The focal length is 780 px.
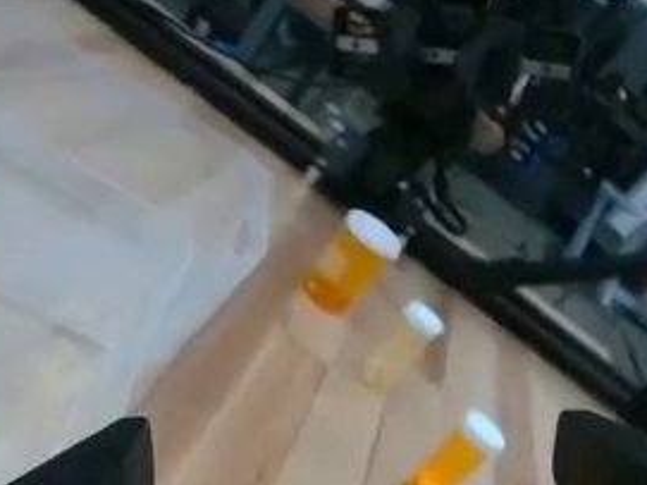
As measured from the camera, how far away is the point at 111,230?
1.539ft

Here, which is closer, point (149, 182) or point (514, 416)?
point (149, 182)

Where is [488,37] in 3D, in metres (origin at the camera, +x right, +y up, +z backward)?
(0.119, 0.148, -0.588)

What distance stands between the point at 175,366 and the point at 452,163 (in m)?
0.45

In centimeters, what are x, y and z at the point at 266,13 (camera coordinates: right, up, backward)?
(-15.6, 59.8, -209.2)

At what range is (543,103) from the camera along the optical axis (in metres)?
0.59

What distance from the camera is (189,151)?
648 mm

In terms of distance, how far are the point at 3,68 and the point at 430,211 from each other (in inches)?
16.87

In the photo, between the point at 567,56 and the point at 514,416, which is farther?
the point at 514,416

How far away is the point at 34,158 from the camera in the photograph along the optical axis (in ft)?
1.57

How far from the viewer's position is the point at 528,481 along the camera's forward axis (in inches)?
21.85

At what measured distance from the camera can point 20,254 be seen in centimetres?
39.0

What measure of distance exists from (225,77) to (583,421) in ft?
2.50

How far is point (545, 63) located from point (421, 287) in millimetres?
241

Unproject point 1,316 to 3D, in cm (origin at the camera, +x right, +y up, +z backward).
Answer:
(-15.0, -3.4, -34.9)

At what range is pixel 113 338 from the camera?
1.278 feet

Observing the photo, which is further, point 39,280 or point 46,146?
point 46,146

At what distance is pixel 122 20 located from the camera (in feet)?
2.55

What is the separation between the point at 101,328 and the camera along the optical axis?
0.39 m

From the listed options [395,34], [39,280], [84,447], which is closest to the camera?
[84,447]

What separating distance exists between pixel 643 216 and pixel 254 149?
2.98 m

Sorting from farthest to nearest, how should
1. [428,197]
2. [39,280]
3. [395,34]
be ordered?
[428,197]
[395,34]
[39,280]

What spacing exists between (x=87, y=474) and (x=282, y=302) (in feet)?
1.50
